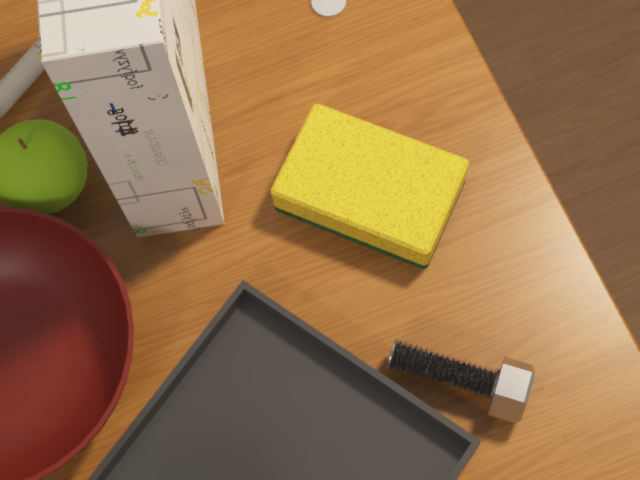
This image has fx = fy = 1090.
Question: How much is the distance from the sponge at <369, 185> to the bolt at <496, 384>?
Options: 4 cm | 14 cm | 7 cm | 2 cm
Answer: 14 cm

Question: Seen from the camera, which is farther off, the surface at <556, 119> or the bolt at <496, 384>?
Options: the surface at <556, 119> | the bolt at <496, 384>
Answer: the surface at <556, 119>

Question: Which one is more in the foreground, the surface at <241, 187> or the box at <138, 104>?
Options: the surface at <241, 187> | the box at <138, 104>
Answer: the box at <138, 104>

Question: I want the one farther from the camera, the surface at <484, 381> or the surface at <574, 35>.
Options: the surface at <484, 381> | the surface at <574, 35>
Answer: the surface at <574, 35>

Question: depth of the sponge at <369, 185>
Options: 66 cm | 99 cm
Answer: 66 cm

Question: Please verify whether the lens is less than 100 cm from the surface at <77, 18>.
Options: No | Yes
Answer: Yes

